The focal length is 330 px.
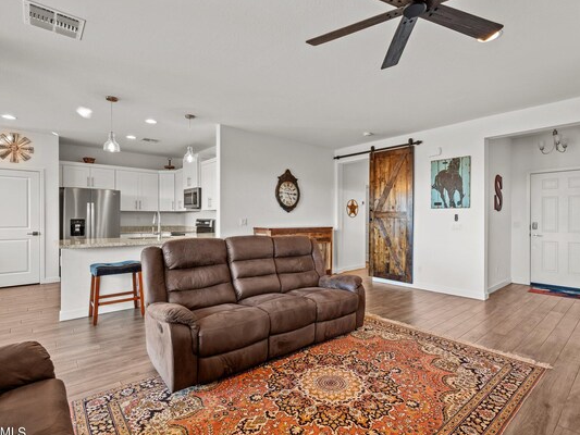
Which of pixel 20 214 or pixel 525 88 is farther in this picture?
pixel 20 214

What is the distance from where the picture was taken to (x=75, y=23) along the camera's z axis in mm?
2426

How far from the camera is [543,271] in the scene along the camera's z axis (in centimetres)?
545

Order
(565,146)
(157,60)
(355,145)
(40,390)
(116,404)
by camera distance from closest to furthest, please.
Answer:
(40,390) → (116,404) → (157,60) → (565,146) → (355,145)

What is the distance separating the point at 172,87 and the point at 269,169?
7.86ft

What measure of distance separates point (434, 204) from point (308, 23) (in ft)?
12.4

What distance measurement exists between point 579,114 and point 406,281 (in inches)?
128

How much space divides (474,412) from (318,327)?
1.36 meters

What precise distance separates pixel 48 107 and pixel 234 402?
4453 millimetres

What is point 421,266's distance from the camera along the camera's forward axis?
544cm

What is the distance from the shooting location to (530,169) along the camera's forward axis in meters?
5.55

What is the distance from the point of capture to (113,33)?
8.44 feet

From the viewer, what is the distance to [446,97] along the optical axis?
388 centimetres

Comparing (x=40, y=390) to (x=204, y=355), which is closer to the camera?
(x=40, y=390)

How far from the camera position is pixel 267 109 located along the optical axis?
14.3ft

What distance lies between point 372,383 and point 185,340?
4.50ft

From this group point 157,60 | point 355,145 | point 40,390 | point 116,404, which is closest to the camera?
point 40,390

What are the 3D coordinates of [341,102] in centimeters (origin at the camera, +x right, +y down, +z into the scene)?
(65, -144, 412)

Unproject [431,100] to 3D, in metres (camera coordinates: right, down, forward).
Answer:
(1.74, -1.43, 4.00)

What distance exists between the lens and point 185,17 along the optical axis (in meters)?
2.38

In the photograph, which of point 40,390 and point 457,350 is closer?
point 40,390

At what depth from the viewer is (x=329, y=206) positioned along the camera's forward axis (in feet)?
22.5

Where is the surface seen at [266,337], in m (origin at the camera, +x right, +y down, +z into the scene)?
(-0.19, 0.98, 2.65)
